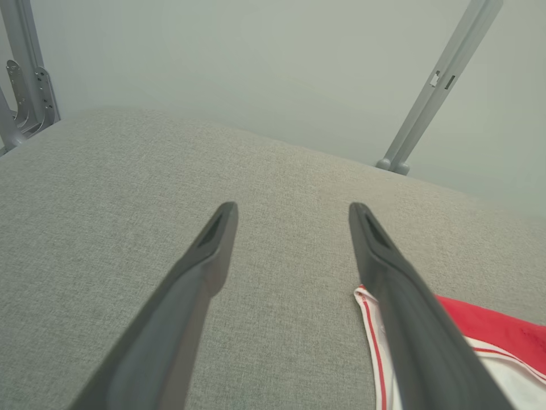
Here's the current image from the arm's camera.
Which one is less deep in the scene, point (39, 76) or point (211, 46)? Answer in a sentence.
Out of point (39, 76) and point (211, 46), closest to the camera is point (211, 46).
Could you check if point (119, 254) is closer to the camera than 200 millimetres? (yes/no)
No.
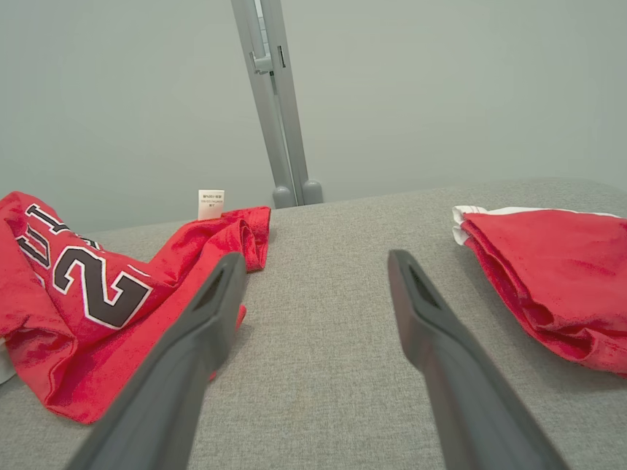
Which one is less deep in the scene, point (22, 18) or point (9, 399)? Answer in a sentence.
Out of point (22, 18) and point (9, 399), closest to the camera is point (9, 399).
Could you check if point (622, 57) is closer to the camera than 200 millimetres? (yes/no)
No.
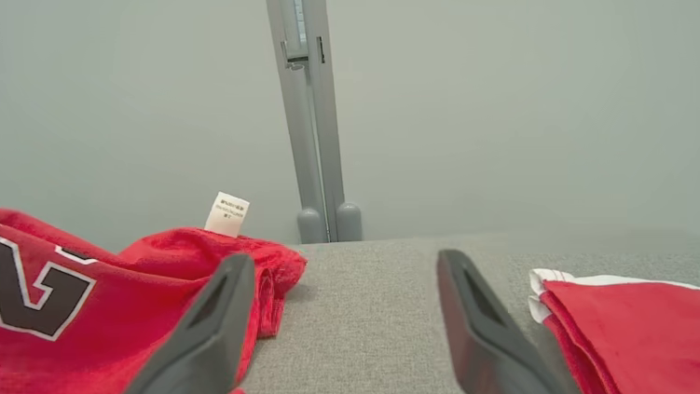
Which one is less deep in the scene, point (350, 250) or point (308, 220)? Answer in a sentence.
Out of point (350, 250) and point (308, 220), closest to the camera is point (350, 250).
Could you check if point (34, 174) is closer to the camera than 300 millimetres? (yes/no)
No.
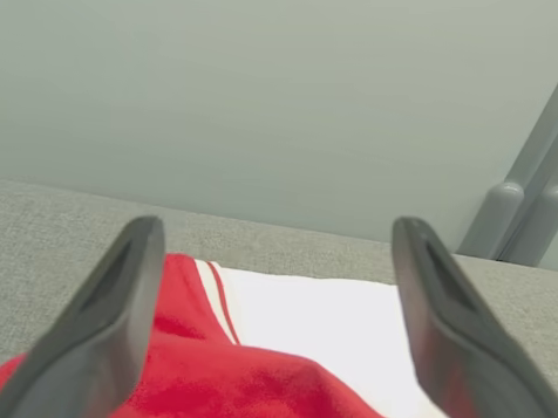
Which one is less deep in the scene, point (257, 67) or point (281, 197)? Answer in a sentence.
Out of point (257, 67) and point (281, 197), closest to the camera is point (257, 67).
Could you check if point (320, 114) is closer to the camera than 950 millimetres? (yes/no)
Yes.
